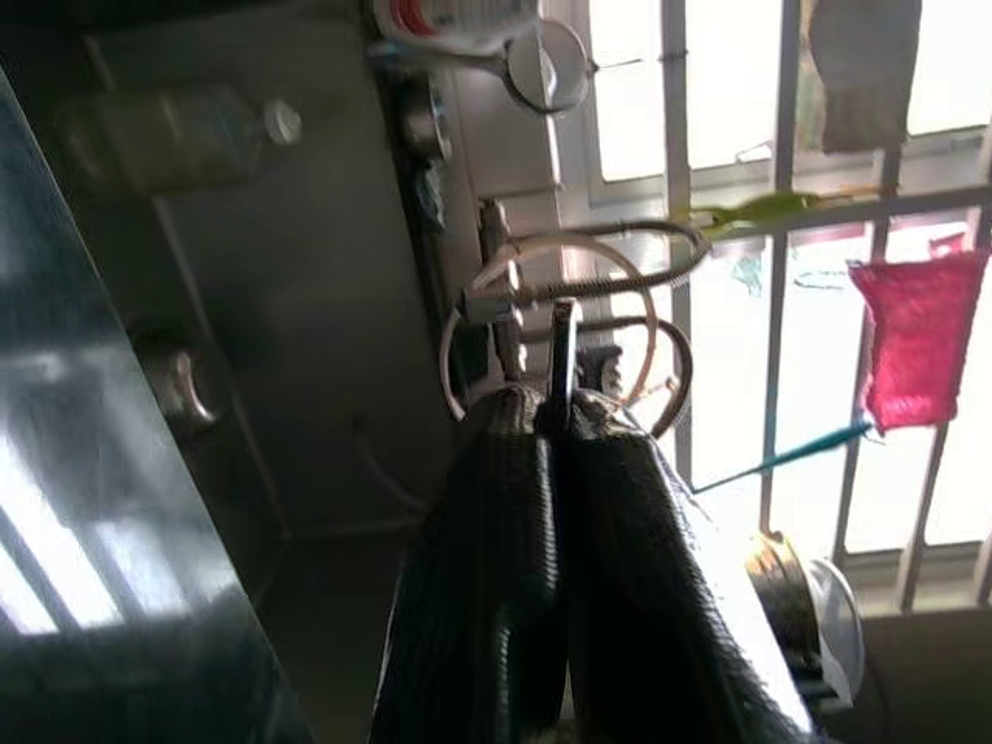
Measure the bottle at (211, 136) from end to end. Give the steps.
Real span ≈ 16.8 cm
Edge pixels: (67, 148), (300, 130)
Span in pixels = √((300 − 67)² + (148 − 130)²) = 234 px
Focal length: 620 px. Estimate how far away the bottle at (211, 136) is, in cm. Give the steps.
Distance = focal length × real span / span in pixels = 620 × 16.8 / 234 = 44.5 cm
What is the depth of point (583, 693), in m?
0.07
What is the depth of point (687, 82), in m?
0.59
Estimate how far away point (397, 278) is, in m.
0.58
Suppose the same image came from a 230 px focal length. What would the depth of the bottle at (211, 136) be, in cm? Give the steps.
Distance = focal length × real span / span in pixels = 230 × 16.8 / 234 = 16.5 cm
